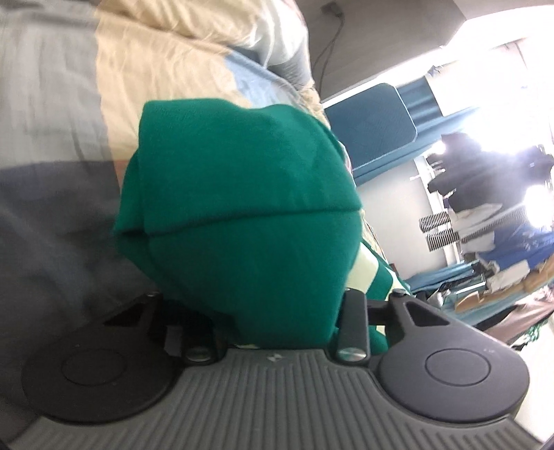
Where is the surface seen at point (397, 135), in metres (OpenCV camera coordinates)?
(0.664, -0.482, 1.307)

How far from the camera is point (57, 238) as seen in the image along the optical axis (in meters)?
0.09

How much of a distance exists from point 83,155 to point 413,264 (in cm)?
279.5

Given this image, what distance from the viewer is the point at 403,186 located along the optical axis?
2.24m

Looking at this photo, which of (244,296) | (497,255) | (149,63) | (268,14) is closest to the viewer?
(244,296)

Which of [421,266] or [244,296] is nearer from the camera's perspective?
[244,296]

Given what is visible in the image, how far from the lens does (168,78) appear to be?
23.4cm

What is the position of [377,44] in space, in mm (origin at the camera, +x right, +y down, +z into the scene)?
(551, -987, 1135)

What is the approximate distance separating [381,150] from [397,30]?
0.74 m

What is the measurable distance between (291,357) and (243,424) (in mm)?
24

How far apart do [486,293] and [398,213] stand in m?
1.22

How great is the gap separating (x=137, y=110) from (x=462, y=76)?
2496 mm

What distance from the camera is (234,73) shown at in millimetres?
385

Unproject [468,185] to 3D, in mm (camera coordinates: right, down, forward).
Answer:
(1055, -197, 1160)

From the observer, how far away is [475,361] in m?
0.05

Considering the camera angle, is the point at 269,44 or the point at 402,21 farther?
the point at 402,21

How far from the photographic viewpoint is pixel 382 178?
2314 millimetres

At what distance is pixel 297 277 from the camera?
0.07 m

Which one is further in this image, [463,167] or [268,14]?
[463,167]

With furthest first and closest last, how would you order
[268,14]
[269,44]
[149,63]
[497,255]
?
[497,255] > [269,44] > [268,14] > [149,63]

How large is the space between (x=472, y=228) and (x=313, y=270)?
198.0 centimetres

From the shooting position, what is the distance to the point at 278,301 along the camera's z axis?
0.238ft

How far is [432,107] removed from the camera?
72.69 inches
